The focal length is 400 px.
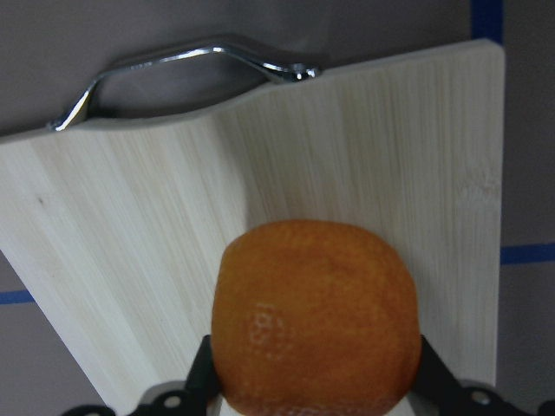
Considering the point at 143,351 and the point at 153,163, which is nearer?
the point at 153,163

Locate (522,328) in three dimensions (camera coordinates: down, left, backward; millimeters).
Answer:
(58, -118, -196)

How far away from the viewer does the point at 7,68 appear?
171 mm

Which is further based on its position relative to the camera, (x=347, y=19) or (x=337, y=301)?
(x=347, y=19)

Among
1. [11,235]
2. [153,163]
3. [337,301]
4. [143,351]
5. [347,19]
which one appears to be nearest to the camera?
[337,301]

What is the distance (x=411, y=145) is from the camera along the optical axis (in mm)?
148

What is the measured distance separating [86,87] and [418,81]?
13.2 centimetres

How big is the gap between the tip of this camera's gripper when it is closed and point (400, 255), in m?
0.056

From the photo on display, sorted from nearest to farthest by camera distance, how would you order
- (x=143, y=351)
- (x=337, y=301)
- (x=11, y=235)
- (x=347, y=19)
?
1. (x=337, y=301)
2. (x=347, y=19)
3. (x=11, y=235)
4. (x=143, y=351)

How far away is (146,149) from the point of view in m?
0.169

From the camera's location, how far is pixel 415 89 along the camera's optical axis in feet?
0.454

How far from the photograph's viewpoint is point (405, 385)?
0.413ft

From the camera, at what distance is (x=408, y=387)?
0.428ft

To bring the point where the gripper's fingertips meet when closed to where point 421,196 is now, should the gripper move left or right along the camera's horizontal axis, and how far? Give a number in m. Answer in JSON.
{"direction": "right", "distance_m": 0.043}

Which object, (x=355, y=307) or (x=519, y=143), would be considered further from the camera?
(x=519, y=143)

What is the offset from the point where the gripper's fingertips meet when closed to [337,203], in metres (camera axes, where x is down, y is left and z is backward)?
(-0.060, -0.011, -0.005)

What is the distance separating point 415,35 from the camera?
0.138 metres

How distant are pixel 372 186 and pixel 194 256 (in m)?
0.090

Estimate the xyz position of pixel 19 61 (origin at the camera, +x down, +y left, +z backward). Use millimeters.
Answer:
(-62, 110, -169)

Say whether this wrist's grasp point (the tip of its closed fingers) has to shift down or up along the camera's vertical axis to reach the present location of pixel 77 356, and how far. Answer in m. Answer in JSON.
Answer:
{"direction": "down", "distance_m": 0.035}

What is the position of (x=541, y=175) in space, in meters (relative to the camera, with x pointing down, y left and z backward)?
(-0.013, -0.102, -0.156)

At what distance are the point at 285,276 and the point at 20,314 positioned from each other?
227mm

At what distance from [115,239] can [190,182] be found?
0.054 metres

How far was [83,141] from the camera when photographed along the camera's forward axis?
173 mm

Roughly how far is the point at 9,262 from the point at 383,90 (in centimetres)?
23.0

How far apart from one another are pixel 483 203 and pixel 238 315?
0.103m

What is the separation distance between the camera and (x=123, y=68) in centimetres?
16.0
